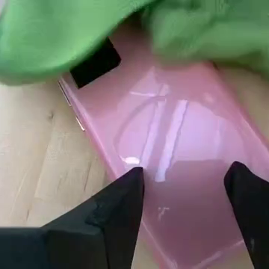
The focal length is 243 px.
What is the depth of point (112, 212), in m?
0.065
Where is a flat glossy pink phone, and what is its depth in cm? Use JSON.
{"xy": [180, 149], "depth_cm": 11.5}
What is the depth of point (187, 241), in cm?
10.9
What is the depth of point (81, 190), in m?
0.116
